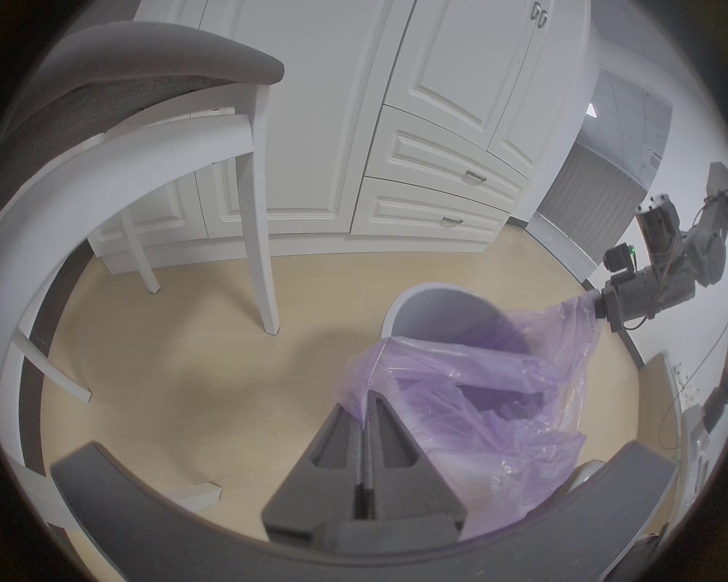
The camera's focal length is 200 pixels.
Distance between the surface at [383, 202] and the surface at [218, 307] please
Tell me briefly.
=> Around 52.5cm.
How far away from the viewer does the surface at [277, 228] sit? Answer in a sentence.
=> That's 49.1cm.
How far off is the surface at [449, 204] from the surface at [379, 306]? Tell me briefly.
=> Estimated: 44.6cm.
